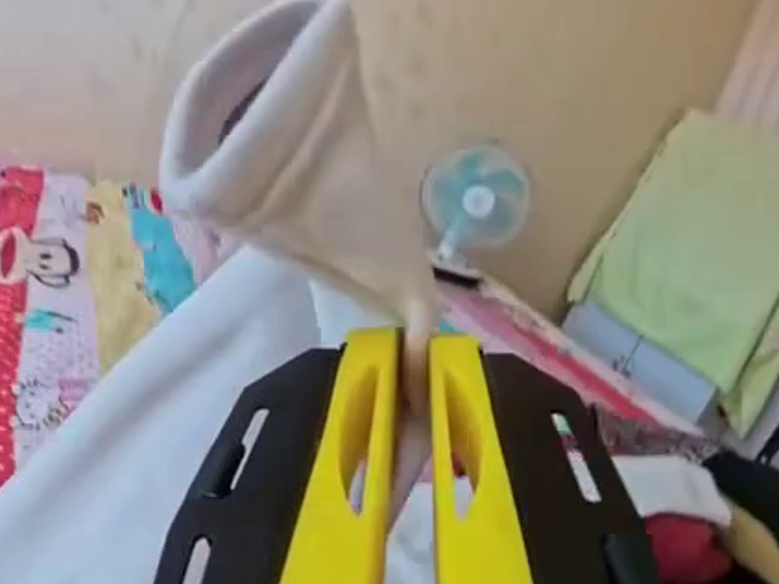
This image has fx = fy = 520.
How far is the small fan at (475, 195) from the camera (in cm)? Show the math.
True span ~ 31.6 cm
Opposite edges: (467, 149), (486, 250)
Apparent span = sqrt((486 - 467)**2 + (250 - 149)**2) = 103 px
Depth = focal length * true span / apparent span = 520 * 31.6 / 103 = 159.5 cm
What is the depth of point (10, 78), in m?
0.94
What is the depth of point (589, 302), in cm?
229.9
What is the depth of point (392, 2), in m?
1.34
